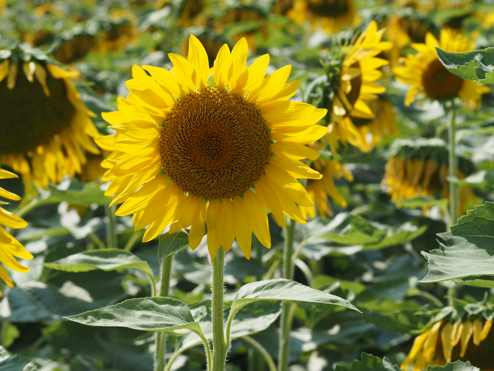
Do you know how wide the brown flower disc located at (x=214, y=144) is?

Maybe 4 inches.

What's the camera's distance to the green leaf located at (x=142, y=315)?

Roughly 25 inches from the viewpoint.

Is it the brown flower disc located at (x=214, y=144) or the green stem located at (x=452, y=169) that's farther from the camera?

The green stem is further away.

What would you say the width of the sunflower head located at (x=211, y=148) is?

Close to 8 inches.

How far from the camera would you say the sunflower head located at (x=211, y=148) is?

The sunflower head located at (x=211, y=148) sits about 26 inches away.

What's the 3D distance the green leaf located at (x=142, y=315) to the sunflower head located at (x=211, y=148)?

Roughly 6 inches.

